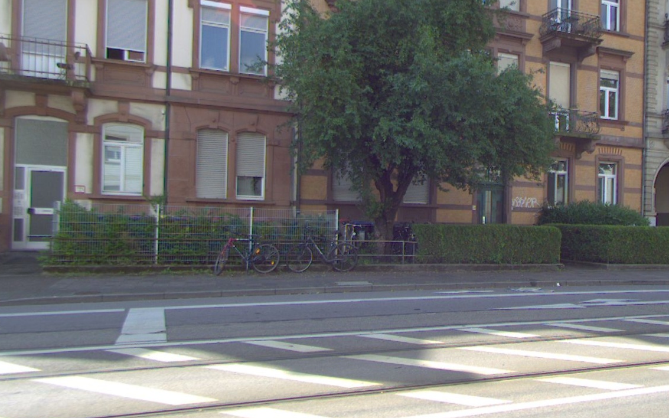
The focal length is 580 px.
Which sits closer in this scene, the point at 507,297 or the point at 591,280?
the point at 507,297

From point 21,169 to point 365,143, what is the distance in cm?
961

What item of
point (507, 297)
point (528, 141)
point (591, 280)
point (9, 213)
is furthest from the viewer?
point (9, 213)

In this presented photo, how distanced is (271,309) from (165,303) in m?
1.77

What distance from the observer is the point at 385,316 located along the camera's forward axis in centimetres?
840

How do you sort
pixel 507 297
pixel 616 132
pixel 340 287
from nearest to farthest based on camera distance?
1. pixel 507 297
2. pixel 340 287
3. pixel 616 132

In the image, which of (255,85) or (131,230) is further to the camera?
(255,85)

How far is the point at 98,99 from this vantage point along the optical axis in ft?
58.2

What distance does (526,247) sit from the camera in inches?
627

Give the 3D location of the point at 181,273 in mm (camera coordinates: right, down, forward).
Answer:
(-3234, 1337, 13059)

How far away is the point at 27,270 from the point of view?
1297 cm

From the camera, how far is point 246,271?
13467 millimetres

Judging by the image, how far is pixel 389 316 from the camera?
8.41 meters

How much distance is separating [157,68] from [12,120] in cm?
405

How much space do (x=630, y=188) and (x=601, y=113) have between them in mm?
3352

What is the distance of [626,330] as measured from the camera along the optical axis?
7.44 m

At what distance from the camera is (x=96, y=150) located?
58.3 feet

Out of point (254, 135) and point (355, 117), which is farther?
point (254, 135)

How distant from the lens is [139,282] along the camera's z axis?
11.6 m

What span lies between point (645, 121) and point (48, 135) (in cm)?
2200

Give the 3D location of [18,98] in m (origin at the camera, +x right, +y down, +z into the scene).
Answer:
(-8.50, -2.88, 17.20)

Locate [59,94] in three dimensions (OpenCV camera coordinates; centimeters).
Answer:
(-757, -306, 1747)

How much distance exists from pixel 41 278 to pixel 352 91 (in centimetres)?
765
